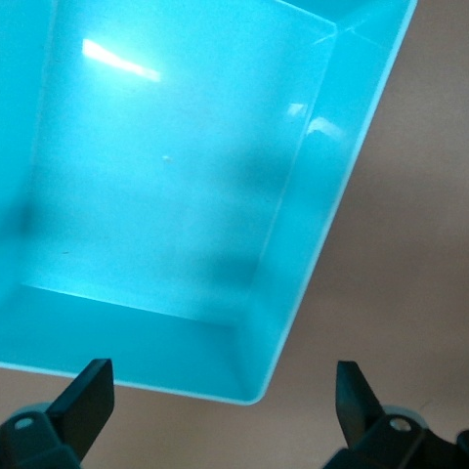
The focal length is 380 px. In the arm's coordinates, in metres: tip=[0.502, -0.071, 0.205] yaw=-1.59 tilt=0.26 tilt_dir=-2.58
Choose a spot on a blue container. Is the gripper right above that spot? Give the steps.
Blue container: at (150, 153)
Where the gripper would land: (205, 239)
Error right in the image ≈ -0.044 m
Error up in the image ≈ 0.081 m
Image right, in the arm's axes = (cos(yaw), sin(yaw)) = (cos(-1.59), sin(-1.59)) = (-0.019, -1.000)
Image up, in the arm's axes = (-sin(yaw), cos(yaw)) = (1.000, -0.019)
Move = error right · image right + error up · image up = -0.044 · (-0.019, -1.000) + 0.081 · (1.000, -0.019) = (0.082, 0.042) m
New position = tip + move = (0.502, -0.071) + (0.082, 0.042) = (0.584, -0.029) m
Distance to move = √(0.082² + 0.042²) = 0.092 m
Lined up (within 0.02 m)? 0.092 ≥ 0.02, so no
